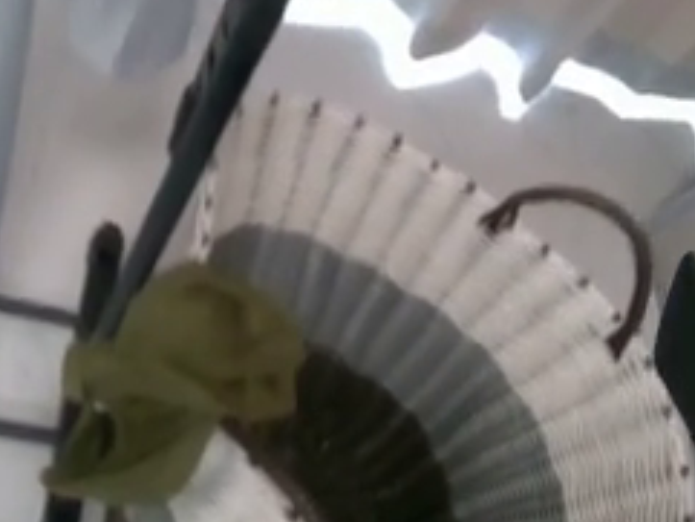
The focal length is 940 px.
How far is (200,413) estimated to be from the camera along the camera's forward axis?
0.543 meters

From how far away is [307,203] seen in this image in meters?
0.836

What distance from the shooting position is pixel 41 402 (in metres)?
0.979

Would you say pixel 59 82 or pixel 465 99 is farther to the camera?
pixel 465 99

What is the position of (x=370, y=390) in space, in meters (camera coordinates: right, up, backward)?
(0.020, -0.136, -0.984)

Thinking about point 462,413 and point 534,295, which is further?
point 462,413

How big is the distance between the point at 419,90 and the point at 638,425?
2.582 feet

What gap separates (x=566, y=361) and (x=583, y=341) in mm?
29

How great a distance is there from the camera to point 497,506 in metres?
0.891

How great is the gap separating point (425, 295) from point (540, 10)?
28.19 inches

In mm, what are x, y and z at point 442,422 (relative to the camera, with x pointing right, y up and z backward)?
(91, -162, -945)

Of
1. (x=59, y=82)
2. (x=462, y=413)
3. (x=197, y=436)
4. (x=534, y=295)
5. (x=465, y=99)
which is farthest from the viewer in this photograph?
(x=465, y=99)

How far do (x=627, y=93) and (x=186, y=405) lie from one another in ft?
4.040

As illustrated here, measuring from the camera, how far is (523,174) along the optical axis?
1441 millimetres

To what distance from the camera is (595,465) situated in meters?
0.790

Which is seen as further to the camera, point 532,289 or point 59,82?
point 59,82

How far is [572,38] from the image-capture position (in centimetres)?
143.0

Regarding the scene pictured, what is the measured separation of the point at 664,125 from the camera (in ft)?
5.315

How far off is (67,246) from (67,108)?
7.85 inches

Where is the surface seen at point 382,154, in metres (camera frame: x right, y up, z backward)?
(0.025, 0.086, -0.775)

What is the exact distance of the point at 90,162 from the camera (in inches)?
44.86

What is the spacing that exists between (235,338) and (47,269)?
1.782 ft

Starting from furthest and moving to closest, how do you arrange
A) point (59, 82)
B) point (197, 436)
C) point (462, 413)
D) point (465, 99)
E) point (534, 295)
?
point (465, 99), point (59, 82), point (462, 413), point (534, 295), point (197, 436)
